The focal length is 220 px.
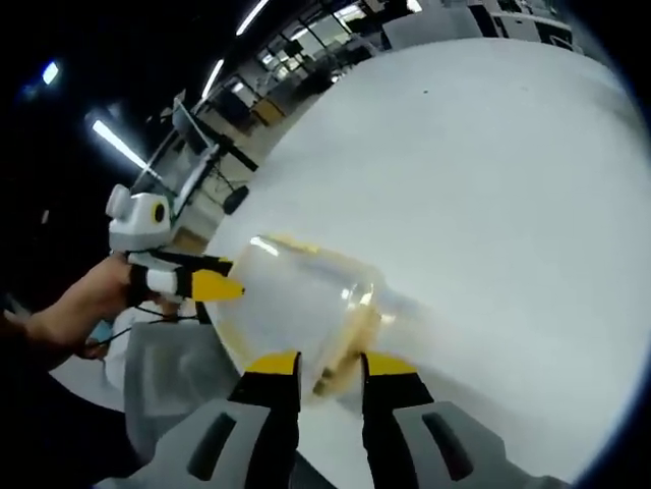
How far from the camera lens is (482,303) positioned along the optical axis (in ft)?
0.45

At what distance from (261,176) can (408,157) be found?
1.447ft

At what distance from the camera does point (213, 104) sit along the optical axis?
3.86m

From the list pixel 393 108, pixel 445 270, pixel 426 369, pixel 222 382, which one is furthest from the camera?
pixel 393 108

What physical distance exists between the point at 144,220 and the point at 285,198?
274mm

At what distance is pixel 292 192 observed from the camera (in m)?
0.40

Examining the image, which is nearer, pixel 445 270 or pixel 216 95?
pixel 445 270

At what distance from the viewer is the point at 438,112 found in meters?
0.27

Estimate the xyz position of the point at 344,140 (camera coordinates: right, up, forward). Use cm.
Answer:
(3.1, 22.3, 39.2)

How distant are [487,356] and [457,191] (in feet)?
0.54

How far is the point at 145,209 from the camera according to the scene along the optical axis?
0.559 ft

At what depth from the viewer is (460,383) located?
11.9 cm

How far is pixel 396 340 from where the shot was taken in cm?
16.8

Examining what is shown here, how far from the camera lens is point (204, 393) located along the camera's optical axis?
217mm

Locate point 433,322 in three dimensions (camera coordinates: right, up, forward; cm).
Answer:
(8.7, -5.9, 15.7)

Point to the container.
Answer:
[305, 306]

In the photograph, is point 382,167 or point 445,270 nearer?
point 445,270

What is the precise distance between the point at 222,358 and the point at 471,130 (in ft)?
1.71
